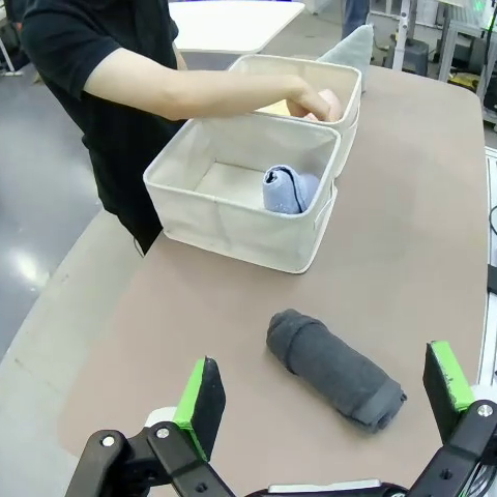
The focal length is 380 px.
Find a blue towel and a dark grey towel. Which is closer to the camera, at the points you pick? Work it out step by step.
Blue towel: at (288, 191), depth: about 54.7 cm
Dark grey towel: at (345, 377), depth: about 44.7 cm
Depths: 44.7 < 54.7
Answer: dark grey towel
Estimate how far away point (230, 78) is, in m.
0.561
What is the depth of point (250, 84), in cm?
57.3
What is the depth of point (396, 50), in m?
2.178
